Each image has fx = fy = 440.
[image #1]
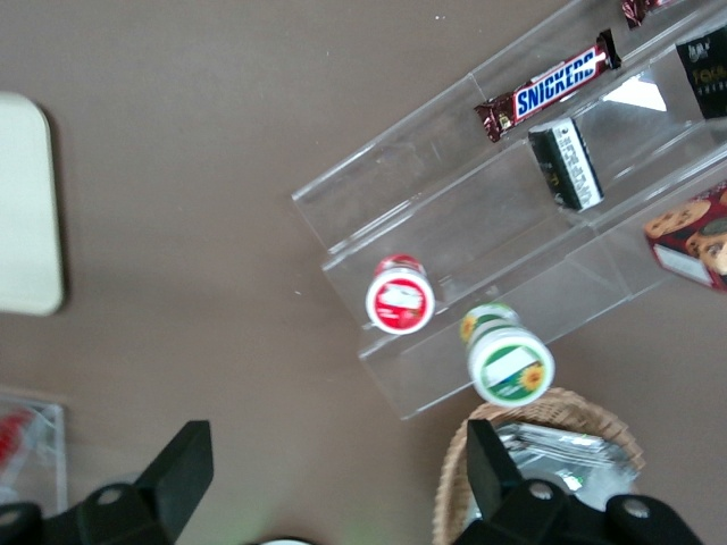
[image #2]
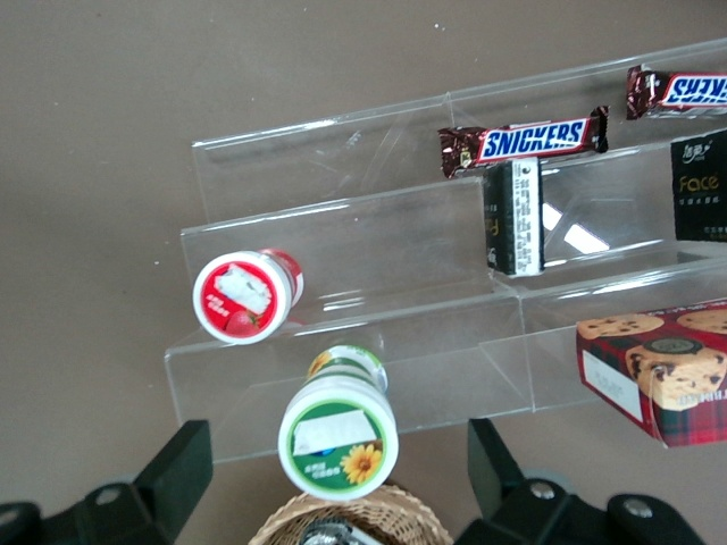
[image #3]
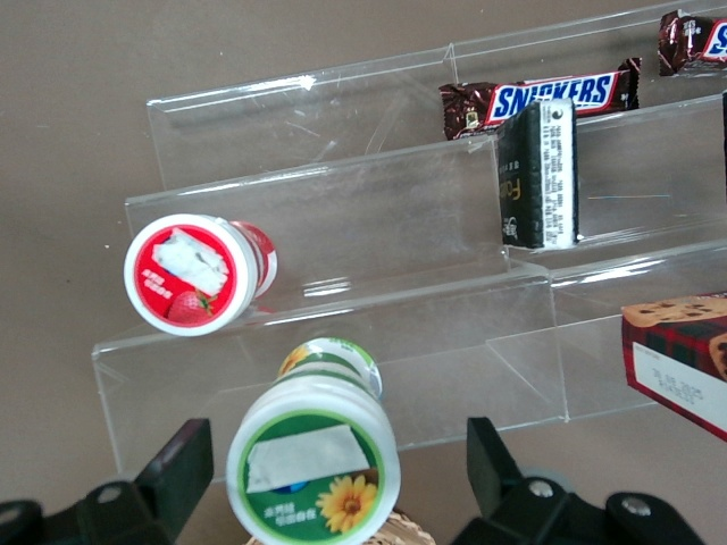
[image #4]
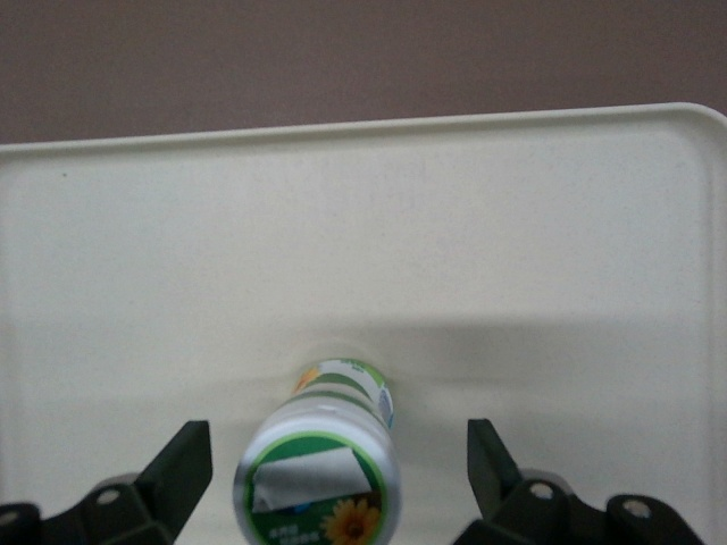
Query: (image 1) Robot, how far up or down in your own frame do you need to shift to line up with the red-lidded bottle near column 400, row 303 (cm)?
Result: up 0.2
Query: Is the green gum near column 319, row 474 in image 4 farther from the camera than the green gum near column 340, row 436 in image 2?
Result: no
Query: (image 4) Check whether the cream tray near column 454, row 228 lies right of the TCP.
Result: yes
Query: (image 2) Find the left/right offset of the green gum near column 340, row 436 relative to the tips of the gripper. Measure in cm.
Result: left 0.3
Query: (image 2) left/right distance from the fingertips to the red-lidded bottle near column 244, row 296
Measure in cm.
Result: left 6.3
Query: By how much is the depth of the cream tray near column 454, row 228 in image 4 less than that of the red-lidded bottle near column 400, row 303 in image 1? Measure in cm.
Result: 14.6
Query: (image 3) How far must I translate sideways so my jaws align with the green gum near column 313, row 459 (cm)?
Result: left 0.7
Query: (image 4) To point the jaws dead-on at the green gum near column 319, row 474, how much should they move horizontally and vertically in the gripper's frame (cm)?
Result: left 0.4; down 0.2
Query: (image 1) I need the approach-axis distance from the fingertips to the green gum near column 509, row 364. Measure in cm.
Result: 14.6
